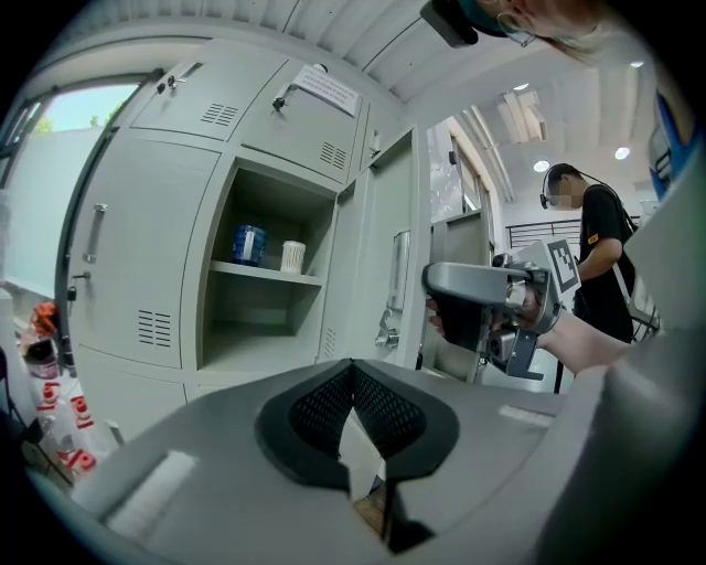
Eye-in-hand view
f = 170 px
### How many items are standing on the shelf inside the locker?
Two

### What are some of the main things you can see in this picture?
Metal lockers, a blue container, a white cup, grippers, people

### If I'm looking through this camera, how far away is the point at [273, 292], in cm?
about 65.1 cm

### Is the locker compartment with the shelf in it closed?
No, its door is open.

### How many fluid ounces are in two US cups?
16 fluid ounces

